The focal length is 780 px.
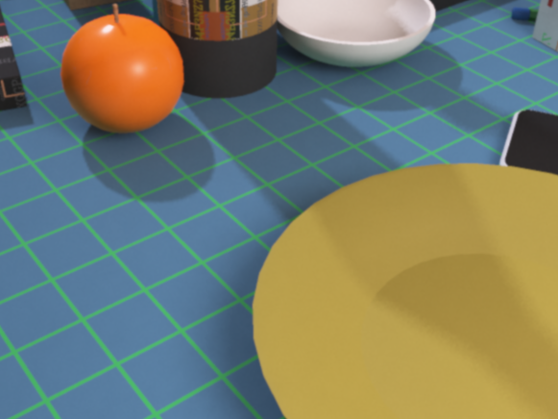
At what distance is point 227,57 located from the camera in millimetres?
480

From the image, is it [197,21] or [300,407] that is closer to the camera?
[300,407]

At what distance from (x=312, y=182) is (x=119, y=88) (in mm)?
116

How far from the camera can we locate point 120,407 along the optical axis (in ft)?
1.013

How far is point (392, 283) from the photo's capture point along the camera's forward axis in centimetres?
36.1

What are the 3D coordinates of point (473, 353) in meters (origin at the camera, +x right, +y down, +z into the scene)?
(0.081, 0.060, 0.329)

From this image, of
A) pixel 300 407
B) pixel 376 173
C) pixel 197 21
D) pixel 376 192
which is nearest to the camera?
pixel 300 407

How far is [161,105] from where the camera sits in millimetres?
439

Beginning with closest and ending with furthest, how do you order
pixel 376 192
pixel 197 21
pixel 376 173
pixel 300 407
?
pixel 300 407, pixel 376 192, pixel 376 173, pixel 197 21

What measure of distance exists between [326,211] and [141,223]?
96 millimetres

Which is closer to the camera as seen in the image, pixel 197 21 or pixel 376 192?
pixel 376 192

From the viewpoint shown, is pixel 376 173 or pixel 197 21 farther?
pixel 197 21

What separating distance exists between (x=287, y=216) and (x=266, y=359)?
0.395 ft

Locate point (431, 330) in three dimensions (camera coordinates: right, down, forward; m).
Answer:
(0.066, 0.052, 0.339)

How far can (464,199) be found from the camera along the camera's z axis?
39.2cm

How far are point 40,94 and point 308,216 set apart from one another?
224 millimetres

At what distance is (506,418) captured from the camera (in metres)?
0.304

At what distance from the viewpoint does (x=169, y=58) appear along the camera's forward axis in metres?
0.436

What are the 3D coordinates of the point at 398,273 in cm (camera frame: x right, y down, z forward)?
(5.6, 3.0, 36.7)

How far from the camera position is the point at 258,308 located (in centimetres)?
31.8

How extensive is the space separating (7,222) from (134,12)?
0.254m

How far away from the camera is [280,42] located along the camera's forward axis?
55.9cm

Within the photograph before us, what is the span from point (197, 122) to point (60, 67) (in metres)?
0.118
